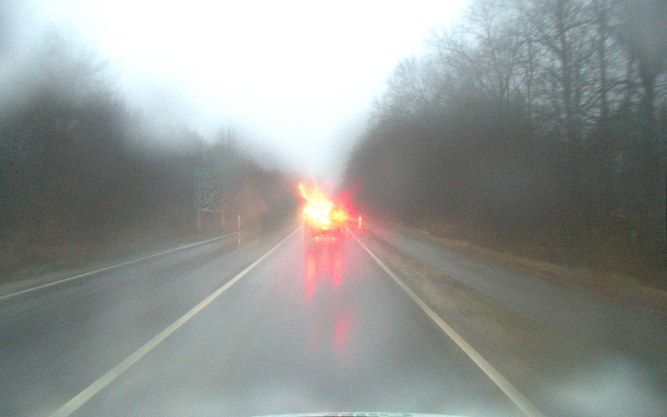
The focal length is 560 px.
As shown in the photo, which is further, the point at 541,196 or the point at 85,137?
the point at 85,137

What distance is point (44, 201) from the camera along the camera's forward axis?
95.4 ft

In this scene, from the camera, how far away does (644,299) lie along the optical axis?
31.5 feet

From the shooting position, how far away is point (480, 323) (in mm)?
7811

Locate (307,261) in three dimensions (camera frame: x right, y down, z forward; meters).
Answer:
(-1.28, 2.16, 22.73)

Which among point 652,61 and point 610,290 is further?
point 652,61

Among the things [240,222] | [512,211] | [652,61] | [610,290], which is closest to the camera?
[610,290]

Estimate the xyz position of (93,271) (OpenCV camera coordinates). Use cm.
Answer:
(-559, 144, 1281)

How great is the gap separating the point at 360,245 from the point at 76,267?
36.6ft

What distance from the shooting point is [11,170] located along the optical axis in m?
28.3

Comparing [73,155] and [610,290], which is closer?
[610,290]

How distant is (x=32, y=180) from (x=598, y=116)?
85.3 feet

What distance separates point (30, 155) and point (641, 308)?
26628 mm

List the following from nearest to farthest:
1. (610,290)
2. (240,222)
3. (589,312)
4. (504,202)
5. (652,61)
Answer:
(589,312) → (610,290) → (652,61) → (504,202) → (240,222)

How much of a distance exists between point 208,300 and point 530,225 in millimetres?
19903

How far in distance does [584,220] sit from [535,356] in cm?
1550

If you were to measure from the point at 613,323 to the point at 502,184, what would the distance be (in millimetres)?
24892

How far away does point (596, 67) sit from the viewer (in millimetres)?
20324

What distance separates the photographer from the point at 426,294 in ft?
31.1

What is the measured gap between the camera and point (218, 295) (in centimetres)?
959

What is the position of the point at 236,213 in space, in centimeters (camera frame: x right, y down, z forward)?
(-709, 53, 3878)

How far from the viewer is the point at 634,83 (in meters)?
17.7

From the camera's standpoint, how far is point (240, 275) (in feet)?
39.7
